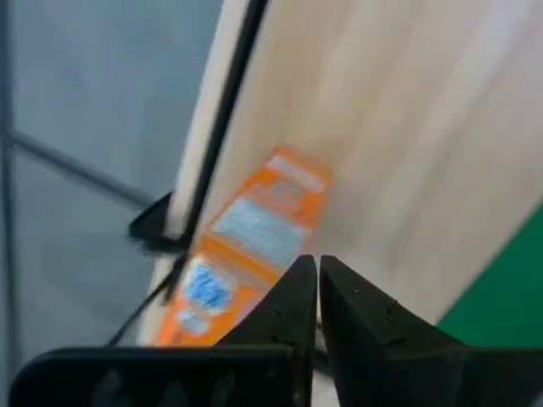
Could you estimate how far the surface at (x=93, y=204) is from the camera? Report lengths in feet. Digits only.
4.8

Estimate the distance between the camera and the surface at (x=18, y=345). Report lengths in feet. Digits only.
6.9

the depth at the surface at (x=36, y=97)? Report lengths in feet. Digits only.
4.4

